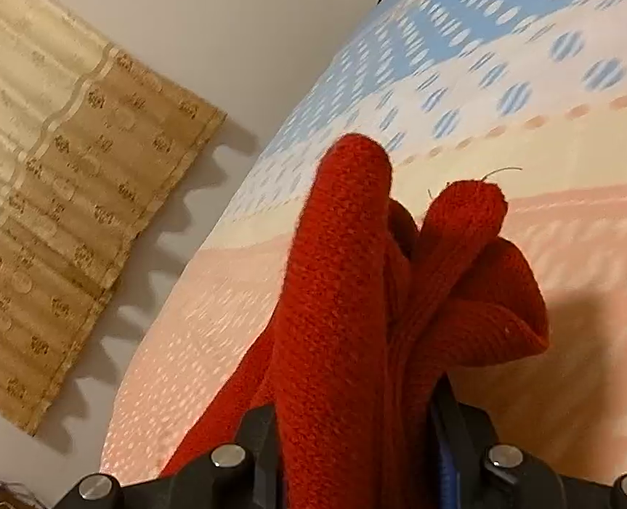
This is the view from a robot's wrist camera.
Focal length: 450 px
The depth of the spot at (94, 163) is 153 centimetres.
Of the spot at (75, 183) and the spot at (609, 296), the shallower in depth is the spot at (609, 296).
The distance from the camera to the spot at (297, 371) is 8 centimetres.
